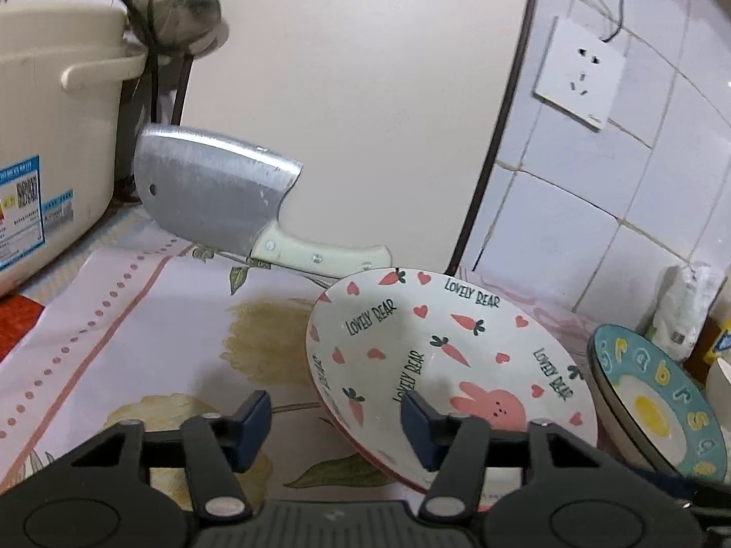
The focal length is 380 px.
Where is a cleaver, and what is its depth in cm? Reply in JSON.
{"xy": [212, 189], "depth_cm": 29.5}
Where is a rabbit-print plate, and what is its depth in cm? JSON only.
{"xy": [385, 332], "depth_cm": 26.0}
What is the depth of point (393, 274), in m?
0.281
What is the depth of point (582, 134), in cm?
28.1
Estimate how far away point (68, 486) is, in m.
0.055
